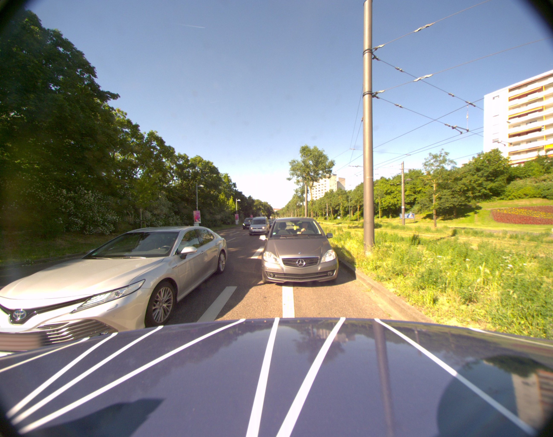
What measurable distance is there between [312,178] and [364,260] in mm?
14258

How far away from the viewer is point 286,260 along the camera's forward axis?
4.20m

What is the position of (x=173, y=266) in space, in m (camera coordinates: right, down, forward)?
(-1.83, 0.80, 3.42)

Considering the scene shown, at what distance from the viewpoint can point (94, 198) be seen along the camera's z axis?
628 inches

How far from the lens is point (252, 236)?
19.1 m

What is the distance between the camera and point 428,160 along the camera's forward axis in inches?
812

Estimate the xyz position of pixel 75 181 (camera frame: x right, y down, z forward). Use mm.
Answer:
(-16333, -3115, 15664)

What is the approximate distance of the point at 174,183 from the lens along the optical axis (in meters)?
32.9

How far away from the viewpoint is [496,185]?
112 feet

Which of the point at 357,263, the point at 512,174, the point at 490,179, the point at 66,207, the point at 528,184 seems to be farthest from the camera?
the point at 490,179

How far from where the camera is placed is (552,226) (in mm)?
23217

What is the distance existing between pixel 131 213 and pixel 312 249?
70.8ft

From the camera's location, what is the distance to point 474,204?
32.6 m

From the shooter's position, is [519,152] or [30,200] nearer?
[30,200]

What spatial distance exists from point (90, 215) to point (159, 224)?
20.2 feet

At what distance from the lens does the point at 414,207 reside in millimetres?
45705

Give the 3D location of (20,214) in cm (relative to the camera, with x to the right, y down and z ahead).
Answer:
(-1506, -39, 1138)

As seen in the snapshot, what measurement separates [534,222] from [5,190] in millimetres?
51226

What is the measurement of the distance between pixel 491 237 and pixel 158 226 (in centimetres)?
2700

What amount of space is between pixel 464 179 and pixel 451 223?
739 centimetres

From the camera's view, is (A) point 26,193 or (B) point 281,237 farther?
(A) point 26,193

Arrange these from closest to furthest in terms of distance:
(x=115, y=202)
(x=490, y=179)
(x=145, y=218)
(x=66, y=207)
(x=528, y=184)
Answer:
(x=66, y=207) → (x=115, y=202) → (x=145, y=218) → (x=528, y=184) → (x=490, y=179)

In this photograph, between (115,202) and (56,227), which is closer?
(56,227)
